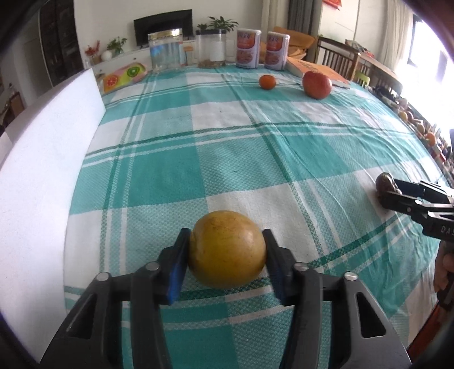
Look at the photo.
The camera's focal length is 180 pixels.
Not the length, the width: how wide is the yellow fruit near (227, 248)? 4.4 cm
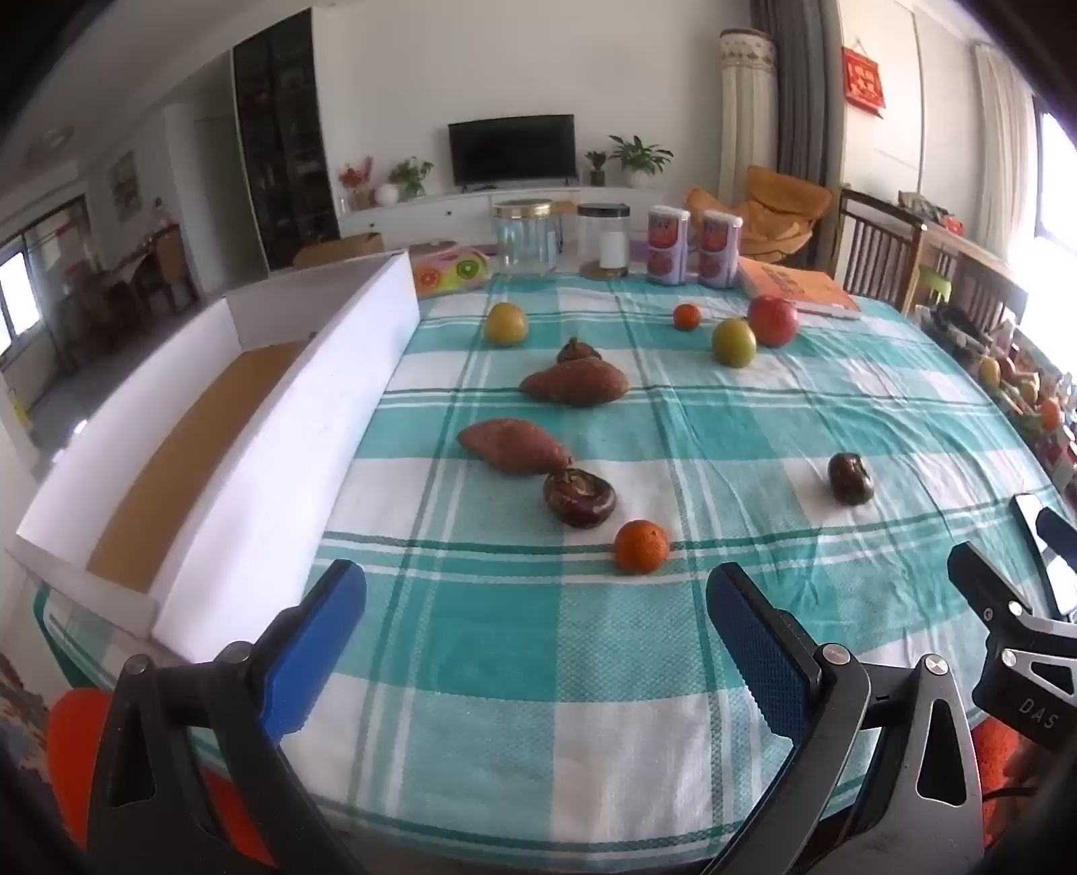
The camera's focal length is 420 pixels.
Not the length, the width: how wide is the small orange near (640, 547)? 3.3 cm
